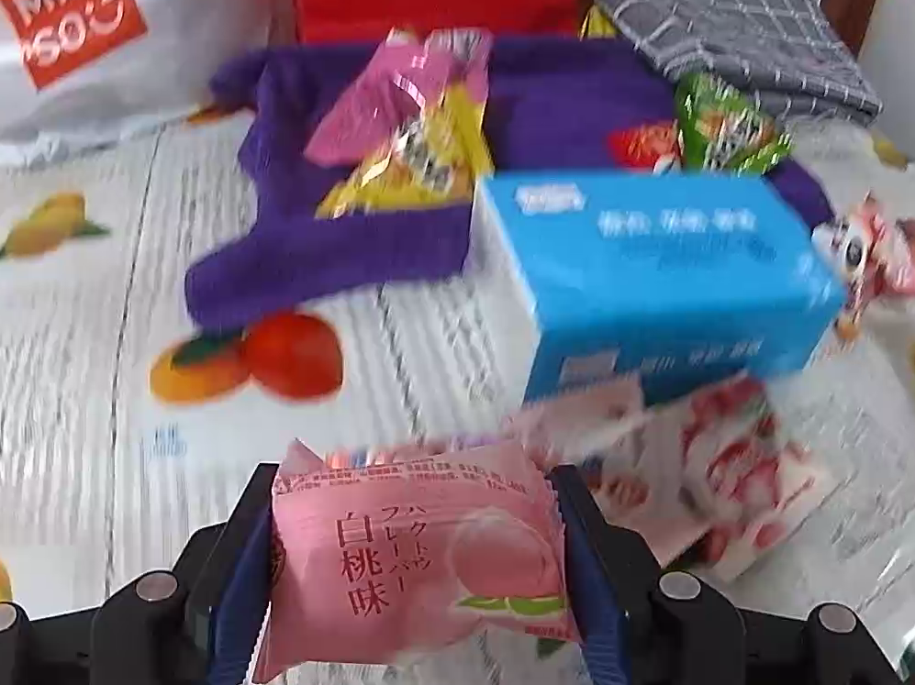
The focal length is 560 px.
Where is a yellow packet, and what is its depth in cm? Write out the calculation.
Position in the image: (433, 161)
Edges: (386, 144), (440, 205)
Span in the image = sqrt((440 - 386)^2 + (205 - 144)^2) = 81 px
Physical span: about 3.8 cm
Depth = focal length * physical span / span in the image = 560 * 3.8 / 81 = 26.3 cm
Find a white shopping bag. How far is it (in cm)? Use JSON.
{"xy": [76, 5], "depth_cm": 26.5}
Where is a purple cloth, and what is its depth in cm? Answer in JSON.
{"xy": [555, 92], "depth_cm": 38.7}
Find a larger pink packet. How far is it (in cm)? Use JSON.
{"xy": [392, 559], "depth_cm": 9.0}
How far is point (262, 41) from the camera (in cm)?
36.5
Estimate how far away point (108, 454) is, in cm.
19.9
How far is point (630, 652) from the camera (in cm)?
6.5
